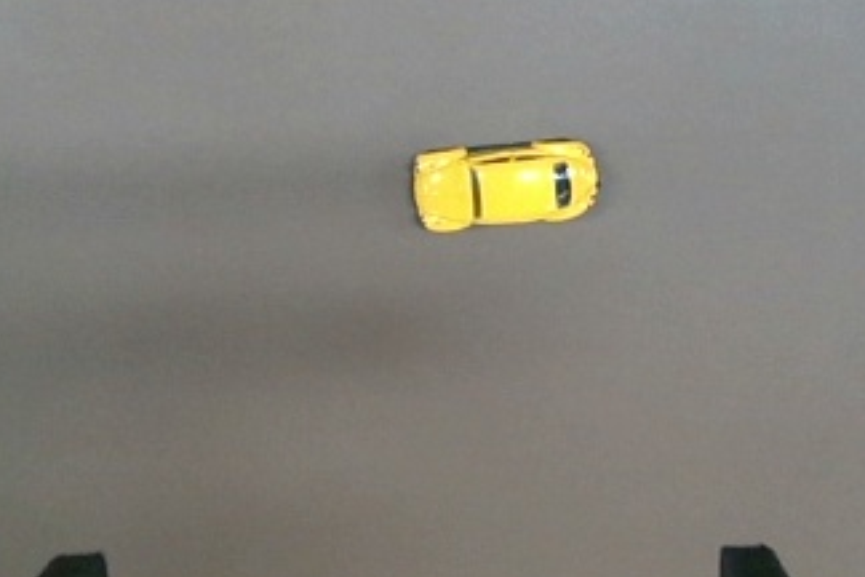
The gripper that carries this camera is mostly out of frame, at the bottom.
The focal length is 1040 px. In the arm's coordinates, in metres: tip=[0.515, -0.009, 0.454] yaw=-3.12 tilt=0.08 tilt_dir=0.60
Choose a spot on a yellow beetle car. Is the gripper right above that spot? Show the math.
Yellow beetle car: pixel (524, 182)
Going straight down, the gripper lands at: (509, 175)
Offset right in the picture ~ 0.009 m
Offset up in the picture ~ -0.005 m
Picture right, in the arm's axes = (cos(yaw), sin(yaw)) = (cos(-3.12), sin(-3.12)) = (-1.000, -0.022)
Picture up, in the arm's axes = (-sin(yaw), cos(yaw)) = (0.022, -1.000)
Move = offset right * picture right + offset up * picture up = 0.009 * (-1.000, -0.022) + (-0.005) * (0.022, -1.000) = (-0.009, 0.005) m
New position = tip + move = (0.515, -0.009) + (-0.009, 0.005) = (0.506, -0.004) m
Distance to move = sqrt((-0.009)**2 + 0.005**2) = 0.010 m
Lined up (within 0.02 m)? 0.010 < 0.02, so yes
